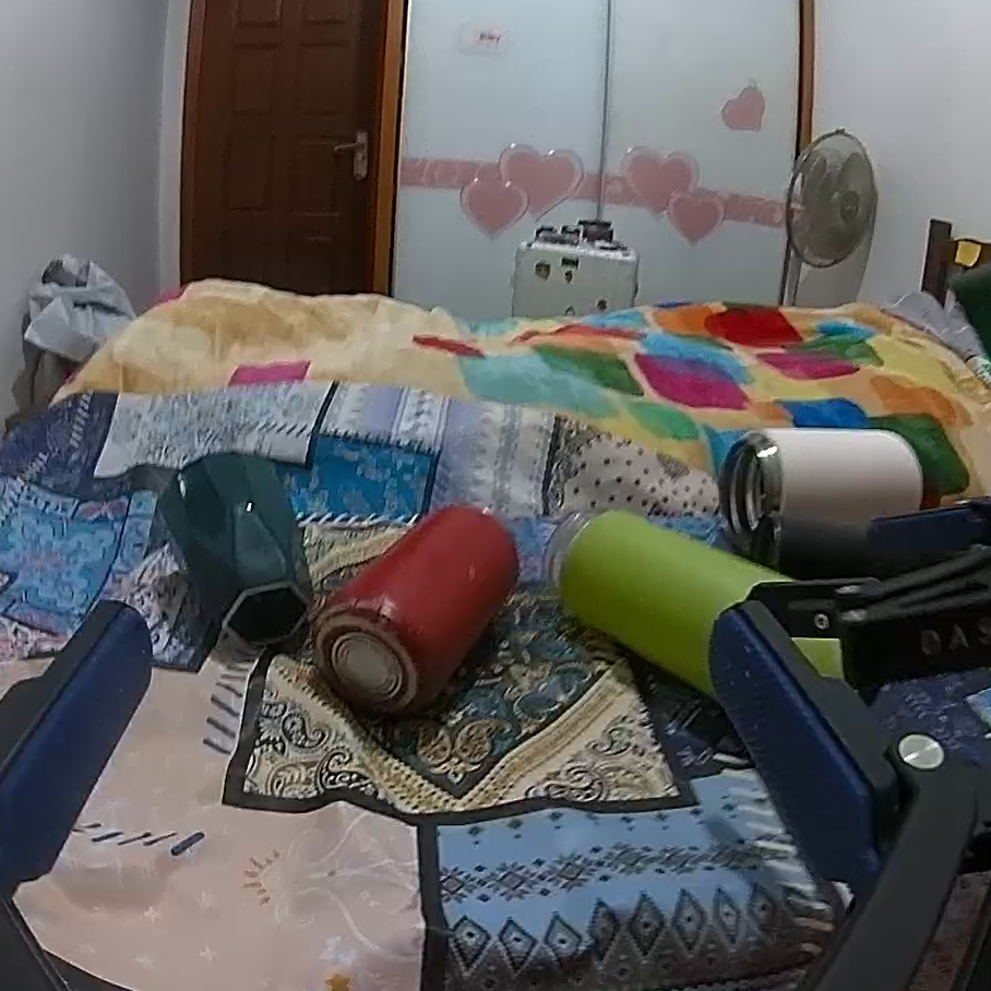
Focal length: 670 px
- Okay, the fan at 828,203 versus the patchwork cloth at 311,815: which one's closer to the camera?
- The patchwork cloth
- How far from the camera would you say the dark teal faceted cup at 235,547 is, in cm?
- 30.1 centimeters
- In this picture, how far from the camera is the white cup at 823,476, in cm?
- 36.9 centimeters
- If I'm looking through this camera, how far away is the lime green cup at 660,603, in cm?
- 27.8 centimeters
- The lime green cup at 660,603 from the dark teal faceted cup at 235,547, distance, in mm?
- 196 millimeters
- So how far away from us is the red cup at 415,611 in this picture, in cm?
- 25.6 centimeters
